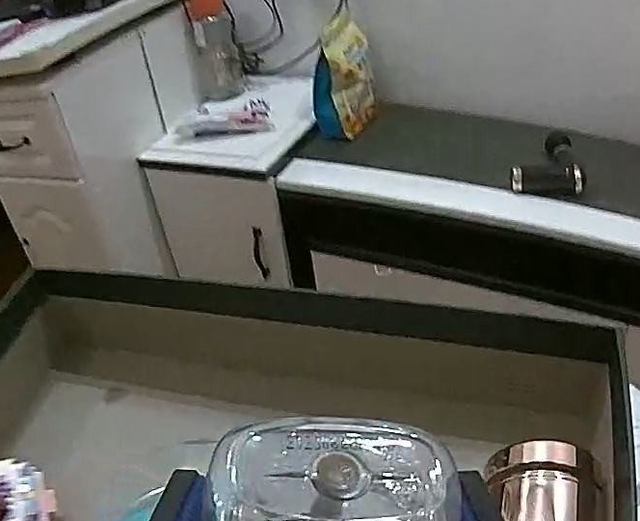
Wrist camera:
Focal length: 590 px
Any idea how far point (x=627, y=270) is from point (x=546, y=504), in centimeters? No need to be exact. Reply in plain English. In the real scene, point (x=627, y=270) and point (x=546, y=504) are separated by 79 cm, point to point.
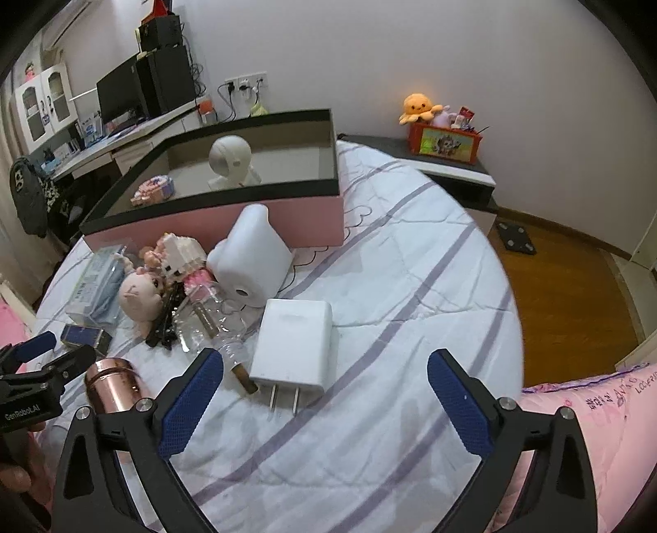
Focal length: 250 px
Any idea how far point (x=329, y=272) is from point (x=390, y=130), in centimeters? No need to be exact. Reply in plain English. In the real scene, point (x=329, y=272) and point (x=390, y=130) are separated by 127 cm, point to point.
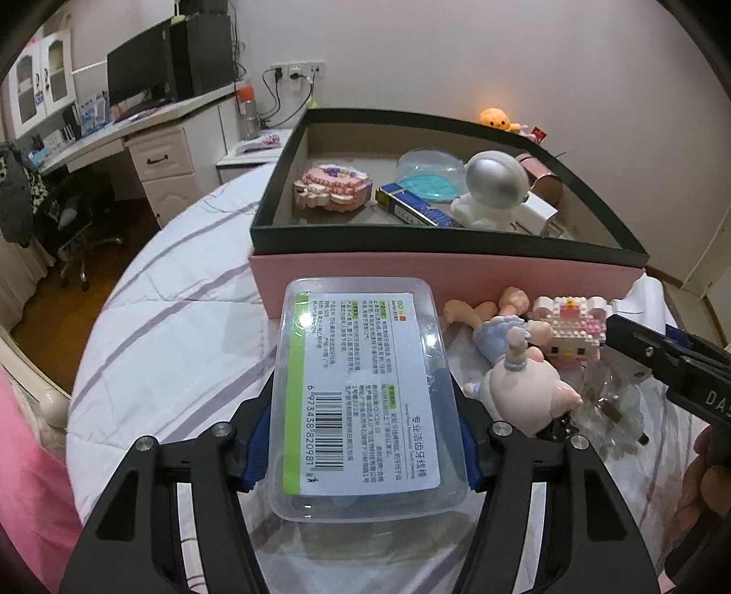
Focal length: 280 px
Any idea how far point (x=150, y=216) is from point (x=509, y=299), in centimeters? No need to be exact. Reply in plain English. In the real scene, point (x=150, y=216) and point (x=509, y=299) are separated by 198 cm, point to point.
